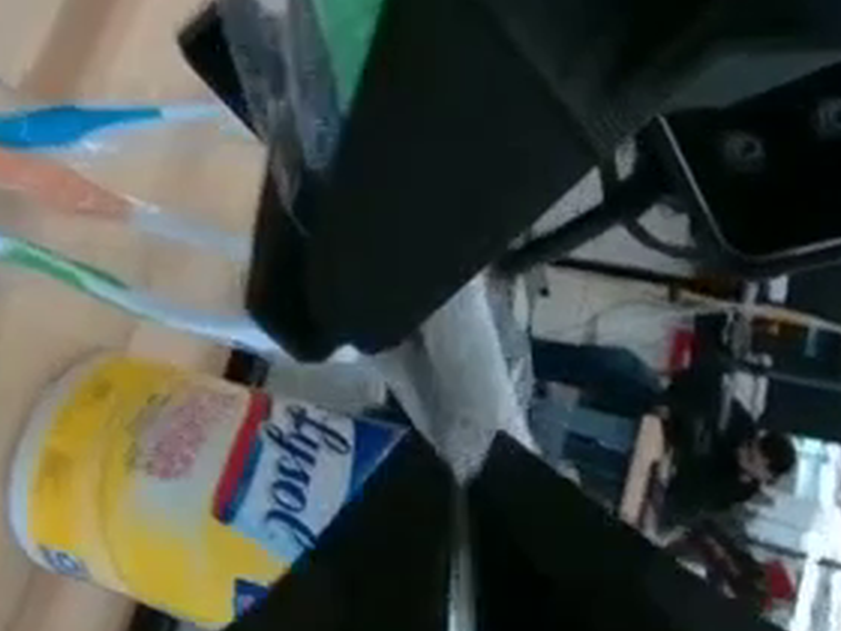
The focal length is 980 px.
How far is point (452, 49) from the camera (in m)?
0.103
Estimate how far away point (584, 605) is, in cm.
6.7
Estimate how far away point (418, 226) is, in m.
0.103
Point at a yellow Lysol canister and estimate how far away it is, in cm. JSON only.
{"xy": [190, 488], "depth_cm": 38.9}
